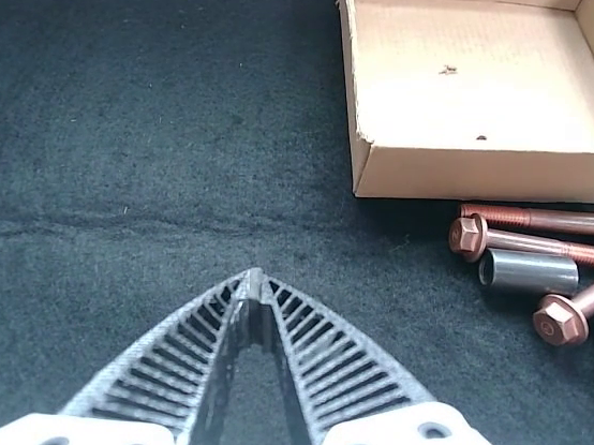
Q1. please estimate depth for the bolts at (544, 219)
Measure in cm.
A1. 19.2 centimeters

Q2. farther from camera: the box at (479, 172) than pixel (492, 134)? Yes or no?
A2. no

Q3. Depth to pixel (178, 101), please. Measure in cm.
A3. 21.1 centimeters

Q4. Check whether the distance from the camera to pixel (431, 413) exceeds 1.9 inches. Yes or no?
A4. yes

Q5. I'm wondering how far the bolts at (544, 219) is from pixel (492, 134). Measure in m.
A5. 0.048 meters

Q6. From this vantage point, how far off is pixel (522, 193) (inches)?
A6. 7.5 inches

